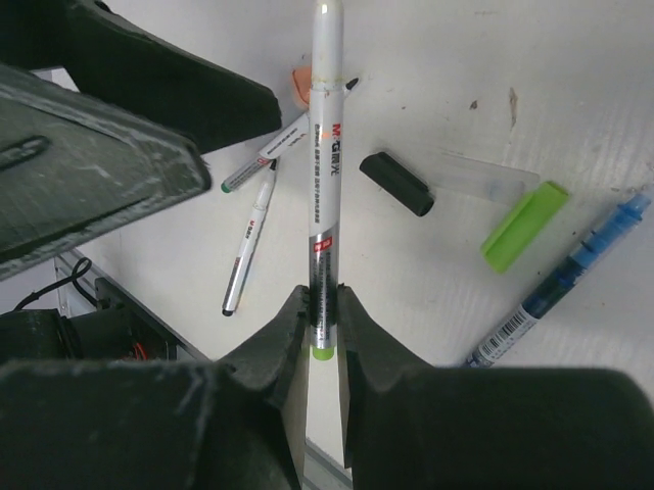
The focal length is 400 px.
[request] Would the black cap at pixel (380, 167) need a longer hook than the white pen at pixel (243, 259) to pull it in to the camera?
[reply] no
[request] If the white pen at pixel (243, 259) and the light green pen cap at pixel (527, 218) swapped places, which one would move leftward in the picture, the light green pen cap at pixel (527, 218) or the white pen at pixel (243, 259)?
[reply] the light green pen cap
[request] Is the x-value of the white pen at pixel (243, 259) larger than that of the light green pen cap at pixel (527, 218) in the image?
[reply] no
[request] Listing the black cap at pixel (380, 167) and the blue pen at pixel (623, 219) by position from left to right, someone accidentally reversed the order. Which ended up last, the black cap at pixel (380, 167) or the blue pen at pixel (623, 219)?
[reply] the black cap
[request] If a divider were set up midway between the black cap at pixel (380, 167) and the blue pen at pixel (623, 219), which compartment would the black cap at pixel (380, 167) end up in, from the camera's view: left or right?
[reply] left
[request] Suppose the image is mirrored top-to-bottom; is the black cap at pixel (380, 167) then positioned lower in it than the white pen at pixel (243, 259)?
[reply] yes
